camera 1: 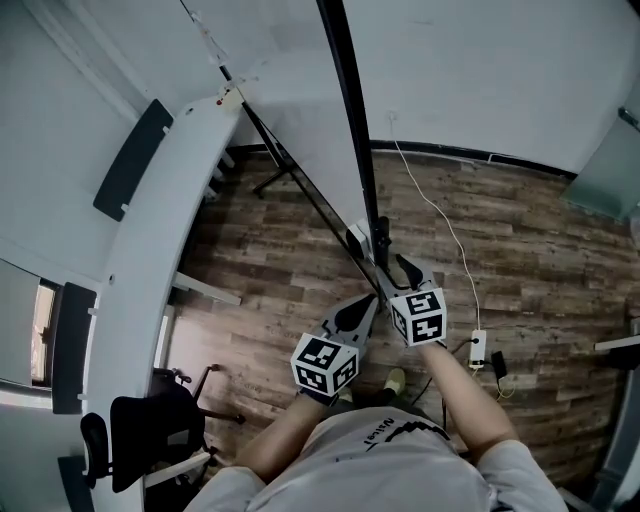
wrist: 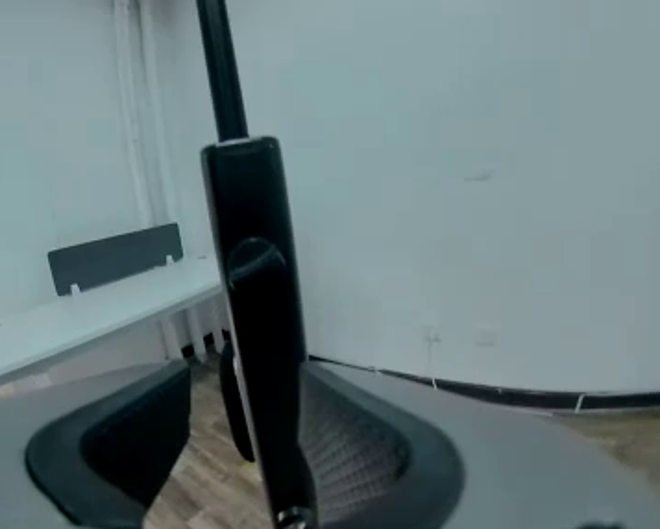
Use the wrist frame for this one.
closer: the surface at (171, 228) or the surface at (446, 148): the surface at (446, 148)
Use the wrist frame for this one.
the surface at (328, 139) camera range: 127 cm
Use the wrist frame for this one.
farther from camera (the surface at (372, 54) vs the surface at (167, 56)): the surface at (167, 56)
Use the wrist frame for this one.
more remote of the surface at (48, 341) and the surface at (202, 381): the surface at (202, 381)
